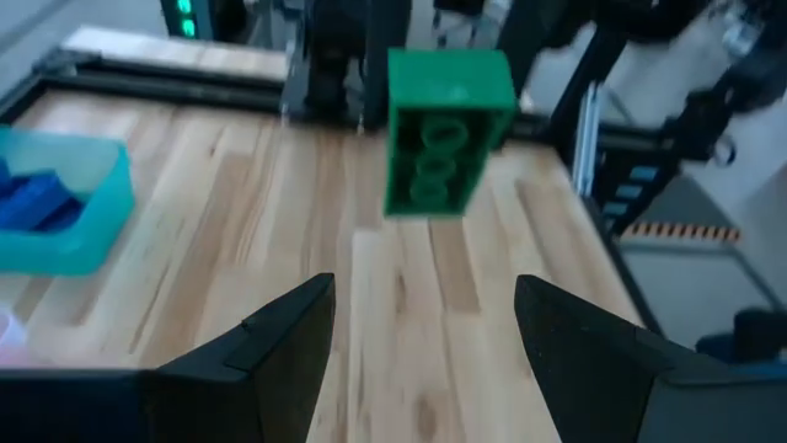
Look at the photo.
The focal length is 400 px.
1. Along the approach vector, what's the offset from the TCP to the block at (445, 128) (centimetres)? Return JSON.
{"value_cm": 2.5}
